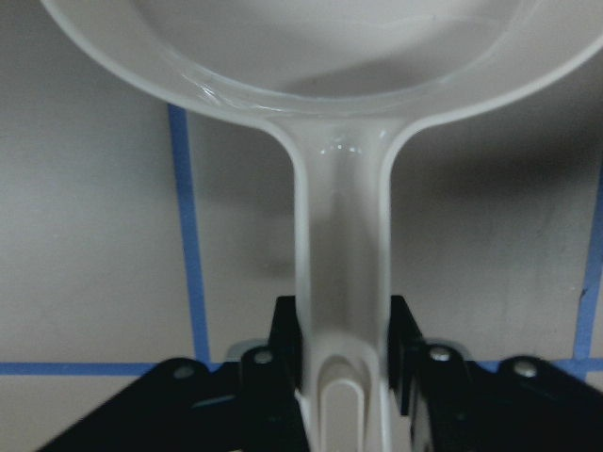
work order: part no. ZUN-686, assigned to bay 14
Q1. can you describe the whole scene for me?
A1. a pale, glossy object with a narrow stem that flares out wide at the top is held between two black gripper fingers. behind it is a plain greyish surface with blue lines running across and up it. there are soft shadows on the surface, and not much else is around.

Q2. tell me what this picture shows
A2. a black gripper holding a pale, smooth object by its narrow stem above a grey surface marked with blue lines.

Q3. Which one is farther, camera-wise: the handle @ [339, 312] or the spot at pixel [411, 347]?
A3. the handle @ [339, 312]

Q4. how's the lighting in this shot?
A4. it's fairly dim, with soft shadows across the surface.

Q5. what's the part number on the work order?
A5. ZUN-686

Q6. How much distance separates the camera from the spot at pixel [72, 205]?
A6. about 24.6 cm

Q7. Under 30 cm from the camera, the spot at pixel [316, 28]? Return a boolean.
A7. true

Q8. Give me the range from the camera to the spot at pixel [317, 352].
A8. about 14.4 cm

